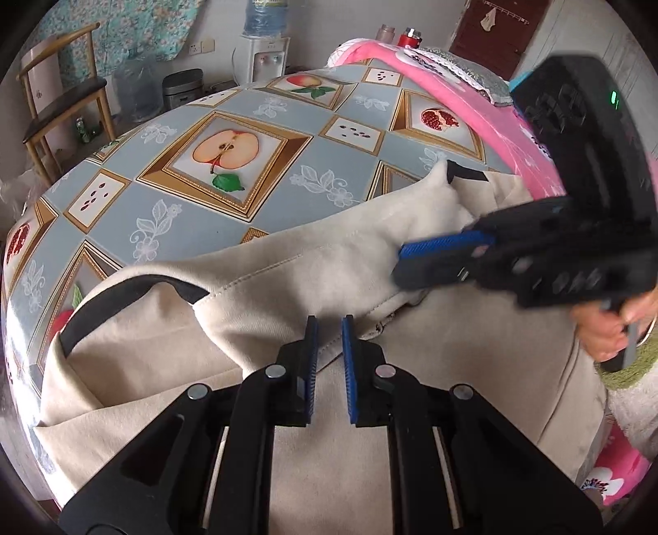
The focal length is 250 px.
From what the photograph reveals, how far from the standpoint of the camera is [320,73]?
14.25 inches

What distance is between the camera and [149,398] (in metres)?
0.09

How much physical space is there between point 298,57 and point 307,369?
2000 mm

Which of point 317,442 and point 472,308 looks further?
point 472,308

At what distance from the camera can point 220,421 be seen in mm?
62

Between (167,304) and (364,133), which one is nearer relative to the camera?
(167,304)

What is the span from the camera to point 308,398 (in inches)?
2.83

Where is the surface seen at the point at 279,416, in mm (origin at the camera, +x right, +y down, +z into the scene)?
(-16, 48, 67)

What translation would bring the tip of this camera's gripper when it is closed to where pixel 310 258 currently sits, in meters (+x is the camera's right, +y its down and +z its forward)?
(-0.011, -0.037, 0.002)

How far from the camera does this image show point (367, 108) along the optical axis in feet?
1.01

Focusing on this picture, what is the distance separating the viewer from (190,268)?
10.4 cm

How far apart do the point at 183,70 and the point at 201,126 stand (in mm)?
1462

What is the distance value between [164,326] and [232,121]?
0.23 m

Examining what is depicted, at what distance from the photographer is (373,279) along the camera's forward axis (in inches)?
5.37

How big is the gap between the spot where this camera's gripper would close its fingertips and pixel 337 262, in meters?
0.04

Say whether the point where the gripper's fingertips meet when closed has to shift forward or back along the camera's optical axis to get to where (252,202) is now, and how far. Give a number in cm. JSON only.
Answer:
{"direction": "forward", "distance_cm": 5.5}

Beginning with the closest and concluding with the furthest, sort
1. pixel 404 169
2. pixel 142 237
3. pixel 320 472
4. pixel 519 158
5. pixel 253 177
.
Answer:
pixel 320 472
pixel 142 237
pixel 253 177
pixel 404 169
pixel 519 158

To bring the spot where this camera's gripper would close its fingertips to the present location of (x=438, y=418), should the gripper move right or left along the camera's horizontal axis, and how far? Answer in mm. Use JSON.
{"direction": "right", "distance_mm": 33}

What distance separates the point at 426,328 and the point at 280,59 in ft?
5.54

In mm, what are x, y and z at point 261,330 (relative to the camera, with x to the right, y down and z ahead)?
(-32, 31, 109)

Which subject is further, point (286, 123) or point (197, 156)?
point (286, 123)

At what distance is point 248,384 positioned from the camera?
0.07 metres

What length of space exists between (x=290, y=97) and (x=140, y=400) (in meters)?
0.36

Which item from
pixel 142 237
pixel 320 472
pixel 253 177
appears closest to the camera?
pixel 320 472

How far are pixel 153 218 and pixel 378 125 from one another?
277 millimetres

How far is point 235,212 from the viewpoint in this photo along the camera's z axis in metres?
0.18

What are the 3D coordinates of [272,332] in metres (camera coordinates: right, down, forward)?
(-0.027, 0.032, 0.112)
